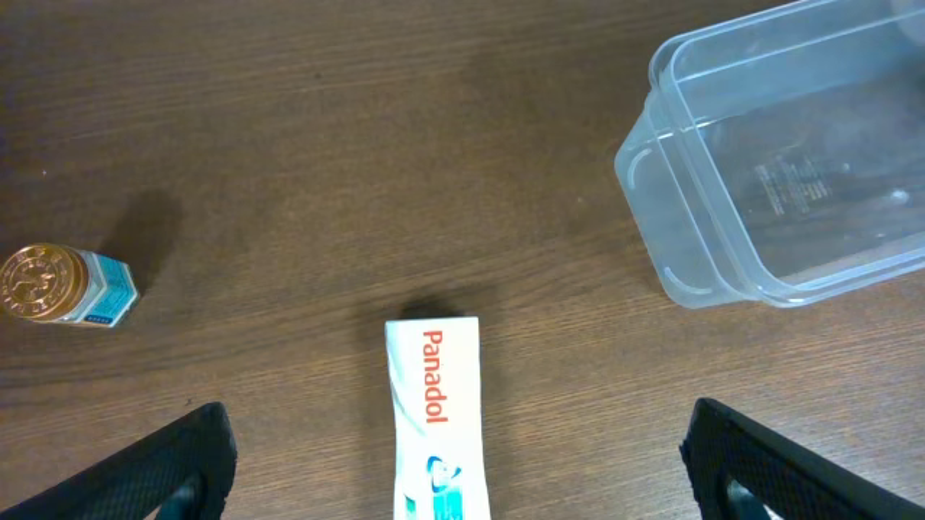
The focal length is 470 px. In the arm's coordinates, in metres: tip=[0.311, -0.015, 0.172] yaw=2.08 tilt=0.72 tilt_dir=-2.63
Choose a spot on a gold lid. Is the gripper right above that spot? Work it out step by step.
Gold lid: pixel (44, 273)
Going straight down, the gripper lands at: (462, 402)
Error right in the picture ≈ -0.209 m
Error up in the picture ≈ 0.059 m
Picture right, in the arm's axes = (cos(yaw), sin(yaw)) = (cos(2.08), sin(2.08)) = (-0.487, 0.873)
Picture up, in the arm's axes = (-sin(yaw), cos(yaw)) = (-0.873, -0.487)
Move = error right × picture right + error up × picture up = -0.209 × (-0.487, 0.873) + 0.059 × (-0.873, -0.487) = (0.050, -0.211) m
Goal = tip + move = (0.311, -0.015) + (0.050, -0.211) = (0.361, -0.226) m
Length of the move = √(0.050² + (-0.211)²) = 0.217 m
Lined up (within 0.02 m)? 0.217 ≥ 0.02, so no
